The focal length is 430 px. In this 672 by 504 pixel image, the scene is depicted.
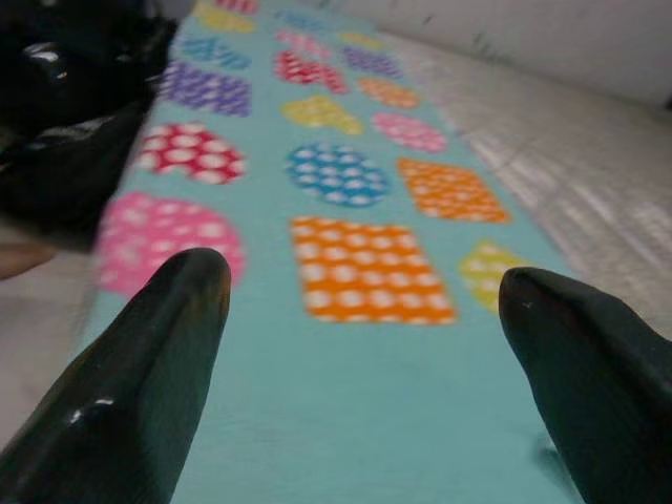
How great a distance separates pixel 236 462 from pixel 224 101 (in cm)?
50.7

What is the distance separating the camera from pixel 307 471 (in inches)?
9.65

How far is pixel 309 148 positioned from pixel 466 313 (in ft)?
1.000

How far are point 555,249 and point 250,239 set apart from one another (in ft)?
1.290

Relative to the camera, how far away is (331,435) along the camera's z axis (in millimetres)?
267

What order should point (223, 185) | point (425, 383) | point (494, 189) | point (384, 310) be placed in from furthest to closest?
point (494, 189) → point (223, 185) → point (384, 310) → point (425, 383)

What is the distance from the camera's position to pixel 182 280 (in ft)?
0.264

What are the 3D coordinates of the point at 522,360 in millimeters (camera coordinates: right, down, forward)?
(39, 24, 92)

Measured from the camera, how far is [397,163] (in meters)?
0.611

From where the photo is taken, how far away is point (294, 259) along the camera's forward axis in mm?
387

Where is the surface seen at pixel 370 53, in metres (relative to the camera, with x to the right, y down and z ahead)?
(0.071, -0.480, 1.031)

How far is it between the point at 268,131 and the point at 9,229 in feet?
2.174

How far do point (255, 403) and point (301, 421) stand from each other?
0.031m

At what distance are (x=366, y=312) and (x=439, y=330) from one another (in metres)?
0.065

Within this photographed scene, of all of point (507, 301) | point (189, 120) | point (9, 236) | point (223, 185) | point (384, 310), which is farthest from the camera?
point (9, 236)

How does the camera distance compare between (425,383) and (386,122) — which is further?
(386,122)

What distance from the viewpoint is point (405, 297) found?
389 mm

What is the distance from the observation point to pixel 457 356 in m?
0.348

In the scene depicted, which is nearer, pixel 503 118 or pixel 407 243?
pixel 407 243

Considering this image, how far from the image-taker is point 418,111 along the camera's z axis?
80.9 centimetres

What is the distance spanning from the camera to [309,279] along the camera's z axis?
0.373 meters

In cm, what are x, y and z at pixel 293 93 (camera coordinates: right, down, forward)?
(-7.8, -25.8, 69.8)

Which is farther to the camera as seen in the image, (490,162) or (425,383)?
(490,162)
